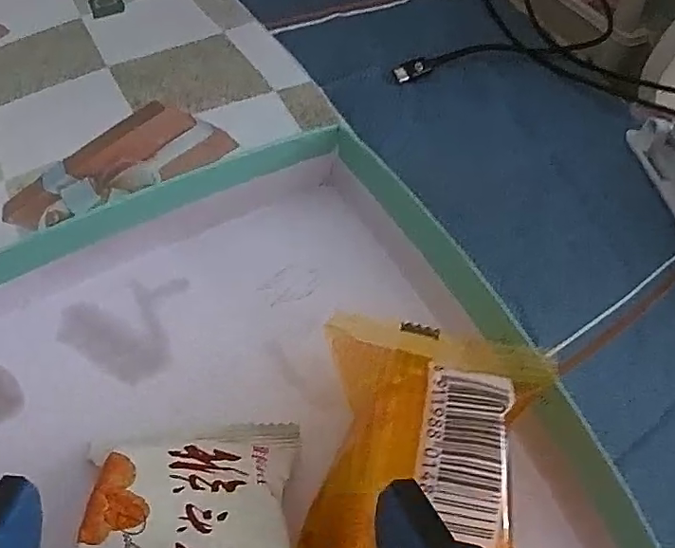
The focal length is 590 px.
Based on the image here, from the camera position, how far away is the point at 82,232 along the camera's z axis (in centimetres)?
18.9

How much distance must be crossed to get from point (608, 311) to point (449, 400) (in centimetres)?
12.3

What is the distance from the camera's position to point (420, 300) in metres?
0.216

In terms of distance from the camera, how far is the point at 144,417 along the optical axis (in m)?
0.177

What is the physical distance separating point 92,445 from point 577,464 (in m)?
0.158

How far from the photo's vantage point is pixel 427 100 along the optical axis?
29.0 centimetres

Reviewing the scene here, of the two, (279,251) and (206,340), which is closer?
(206,340)

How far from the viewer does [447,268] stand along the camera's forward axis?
203mm

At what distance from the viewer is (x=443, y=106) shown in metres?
0.289

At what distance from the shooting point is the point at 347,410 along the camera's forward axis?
0.619ft

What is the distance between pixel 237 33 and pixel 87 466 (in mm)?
240

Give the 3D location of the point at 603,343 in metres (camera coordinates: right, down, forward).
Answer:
(0.111, 0.025, 0.223)

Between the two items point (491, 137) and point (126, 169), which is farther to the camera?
point (491, 137)

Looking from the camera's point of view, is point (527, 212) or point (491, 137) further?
point (491, 137)

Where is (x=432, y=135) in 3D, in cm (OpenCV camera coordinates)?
(4.8, -6.6, 27.5)

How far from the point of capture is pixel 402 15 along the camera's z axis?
1.105ft

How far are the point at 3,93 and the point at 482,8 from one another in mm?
303
